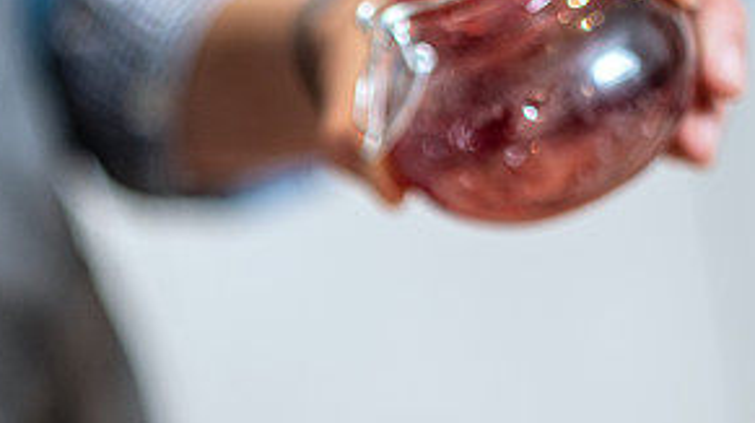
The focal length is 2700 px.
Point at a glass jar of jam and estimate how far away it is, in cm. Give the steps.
Pixel: (520, 63)
Edges: (356, 92), (691, 35)
Span in the image = sqrt((691 - 356)^2 + (92 - 35)^2) = 340 px
Physical span: about 7.8 cm
Depth = focal length * physical span / span in the image = 2700 * 7.8 / 340 = 61.9 cm
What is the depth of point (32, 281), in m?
0.853
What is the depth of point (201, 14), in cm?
84.7
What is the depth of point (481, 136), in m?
0.624
